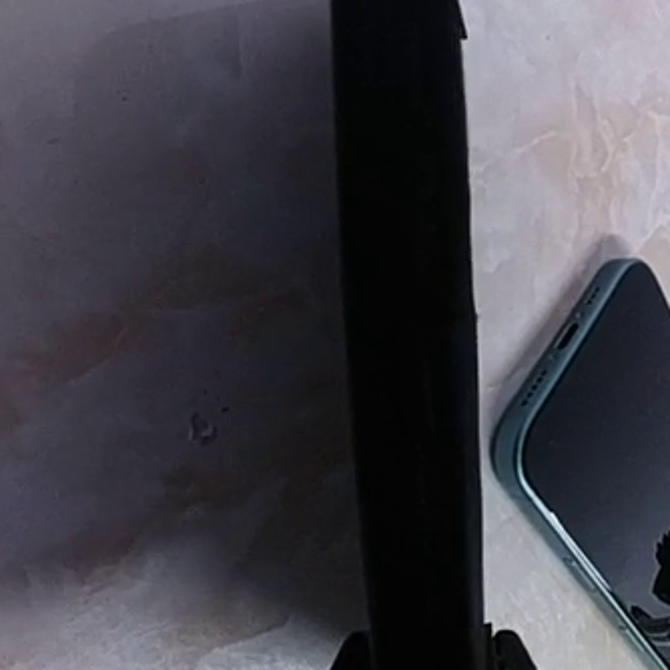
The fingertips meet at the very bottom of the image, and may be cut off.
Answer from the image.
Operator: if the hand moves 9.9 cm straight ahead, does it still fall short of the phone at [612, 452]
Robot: no
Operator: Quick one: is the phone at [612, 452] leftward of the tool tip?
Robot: no
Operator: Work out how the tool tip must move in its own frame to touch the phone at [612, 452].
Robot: right 4.7 cm, down 2.0 cm and forward 7.5 cm
